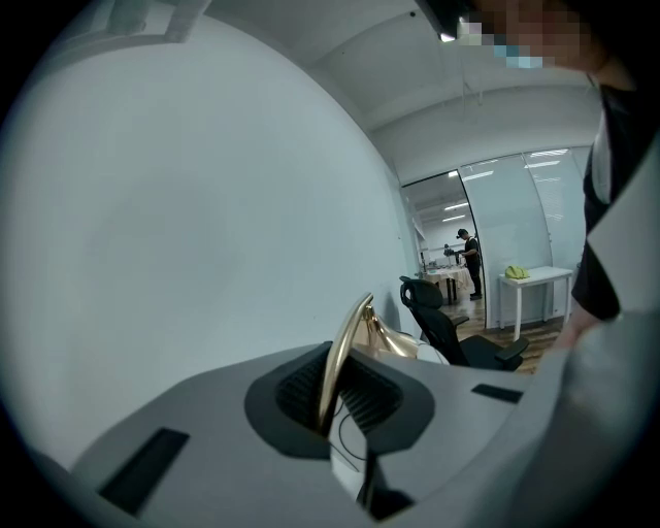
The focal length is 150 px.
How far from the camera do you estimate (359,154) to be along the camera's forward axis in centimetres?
98.6

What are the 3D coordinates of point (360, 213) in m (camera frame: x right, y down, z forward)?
(0.156, -0.267, 0.789)

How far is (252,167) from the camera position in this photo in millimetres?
325

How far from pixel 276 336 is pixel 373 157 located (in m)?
1.653

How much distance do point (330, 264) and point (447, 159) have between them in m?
2.593

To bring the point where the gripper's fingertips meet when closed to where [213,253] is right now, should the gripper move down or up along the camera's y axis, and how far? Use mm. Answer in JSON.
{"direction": "up", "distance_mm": 74}

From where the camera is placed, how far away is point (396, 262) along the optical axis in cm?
121.6

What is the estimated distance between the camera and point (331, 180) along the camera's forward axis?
61.2 centimetres

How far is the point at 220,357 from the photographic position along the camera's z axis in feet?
0.718

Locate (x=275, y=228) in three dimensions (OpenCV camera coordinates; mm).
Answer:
(-136, -90, 368)

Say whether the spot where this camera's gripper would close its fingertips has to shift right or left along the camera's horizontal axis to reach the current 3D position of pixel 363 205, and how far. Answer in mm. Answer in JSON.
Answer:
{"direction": "right", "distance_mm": 178}

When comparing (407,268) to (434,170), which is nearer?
(407,268)

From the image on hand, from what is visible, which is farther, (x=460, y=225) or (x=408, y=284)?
(x=460, y=225)

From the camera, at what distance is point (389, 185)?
1.579 m

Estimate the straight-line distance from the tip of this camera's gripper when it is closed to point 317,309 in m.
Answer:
0.342

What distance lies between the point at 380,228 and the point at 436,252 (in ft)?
12.189

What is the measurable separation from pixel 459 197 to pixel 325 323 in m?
3.339

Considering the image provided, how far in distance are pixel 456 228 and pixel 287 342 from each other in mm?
4224

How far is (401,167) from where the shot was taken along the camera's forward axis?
2.103 meters

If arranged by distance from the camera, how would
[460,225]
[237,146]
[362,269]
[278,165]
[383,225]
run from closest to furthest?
1. [237,146]
2. [278,165]
3. [362,269]
4. [383,225]
5. [460,225]

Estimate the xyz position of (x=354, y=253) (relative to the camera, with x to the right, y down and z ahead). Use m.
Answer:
(0.101, -0.049, 0.665)

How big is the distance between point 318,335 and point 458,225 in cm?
410.3

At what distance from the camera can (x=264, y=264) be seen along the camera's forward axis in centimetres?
33.1

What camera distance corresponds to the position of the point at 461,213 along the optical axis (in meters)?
2.527

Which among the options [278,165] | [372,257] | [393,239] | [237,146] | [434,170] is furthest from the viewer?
[434,170]

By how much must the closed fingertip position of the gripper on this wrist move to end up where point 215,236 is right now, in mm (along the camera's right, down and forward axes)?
(-225, -106, 140)
